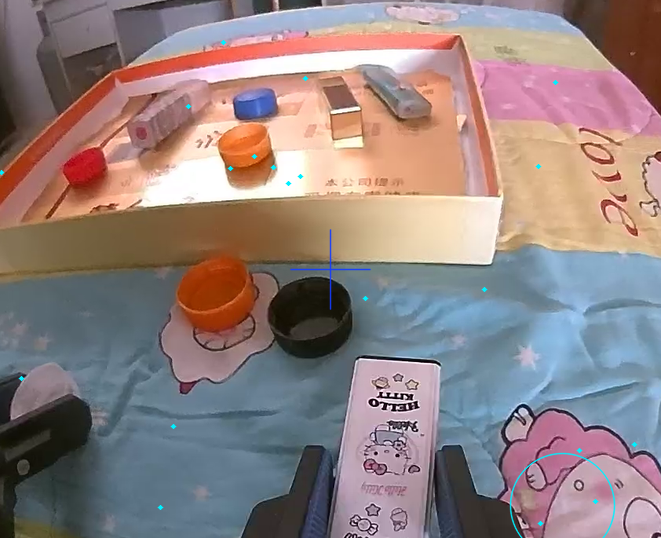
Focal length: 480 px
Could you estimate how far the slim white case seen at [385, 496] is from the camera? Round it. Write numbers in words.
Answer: eleven centimetres
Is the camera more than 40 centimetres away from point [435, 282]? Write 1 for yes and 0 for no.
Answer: 0
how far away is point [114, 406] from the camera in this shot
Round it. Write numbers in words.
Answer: sixteen centimetres
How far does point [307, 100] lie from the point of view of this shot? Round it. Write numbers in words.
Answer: thirty-three centimetres
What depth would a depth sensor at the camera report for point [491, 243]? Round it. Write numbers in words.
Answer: eighteen centimetres
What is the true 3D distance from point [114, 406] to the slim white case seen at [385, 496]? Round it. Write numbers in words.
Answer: eleven centimetres
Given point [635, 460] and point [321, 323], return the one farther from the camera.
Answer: point [321, 323]
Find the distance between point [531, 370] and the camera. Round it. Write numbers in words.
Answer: fifteen centimetres
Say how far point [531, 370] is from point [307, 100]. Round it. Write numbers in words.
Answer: twenty-five centimetres
